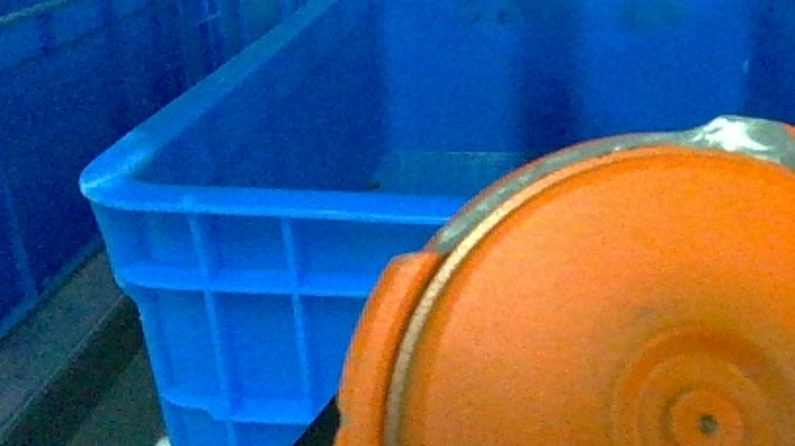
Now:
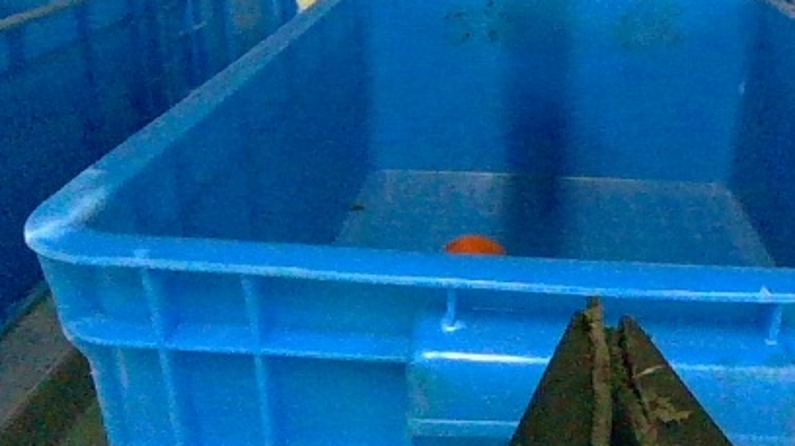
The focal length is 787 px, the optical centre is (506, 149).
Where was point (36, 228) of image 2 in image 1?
[90, 181]
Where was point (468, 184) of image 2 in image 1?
[480, 162]
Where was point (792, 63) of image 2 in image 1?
[794, 37]
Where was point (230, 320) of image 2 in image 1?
[269, 264]
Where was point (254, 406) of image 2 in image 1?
[291, 345]
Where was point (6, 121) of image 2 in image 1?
[39, 103]
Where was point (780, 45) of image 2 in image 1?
[783, 21]
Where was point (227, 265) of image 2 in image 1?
[267, 209]
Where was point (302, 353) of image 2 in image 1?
[337, 292]
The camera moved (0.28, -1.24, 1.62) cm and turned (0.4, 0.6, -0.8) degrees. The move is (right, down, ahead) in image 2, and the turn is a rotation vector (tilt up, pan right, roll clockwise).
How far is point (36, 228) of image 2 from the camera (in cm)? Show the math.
Match in image 1: (90, 181)
Lens distortion: small
With the camera's turn undone = (90, 181) rotated by (-0.4, -0.6, 0.8) degrees = (79, 181)
Shift in y = 181 - 228 = -47 px
Pixels from centre = 181 - 149 = 32 px
Depth = (focal length * move down - pixels from centre * move ahead) / shift = (787 * (-1.24) - 32 * 1.62) / (-47) = (-975.88 - 51.84) / (-47) = -1027.72 / (-47) = 21.9 cm
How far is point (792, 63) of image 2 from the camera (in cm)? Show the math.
Match in image 1: (794, 37)
Lens distortion: small
With the camera's turn undone = (794, 37) rotated by (-0.4, -0.6, 0.8) degrees = (786, 47)
Shift in y = 47 - 63 = -16 px
Pixels from centre = 47 - 149 = -102 px
Depth = (focal length * move down - pixels from centre * move ahead) / shift = (787 * (-1.24) - (-102) * 1.62) / (-16) = (-975.88 - (-165.24)) / (-16) = -810.64 / (-16) = 50.7 cm
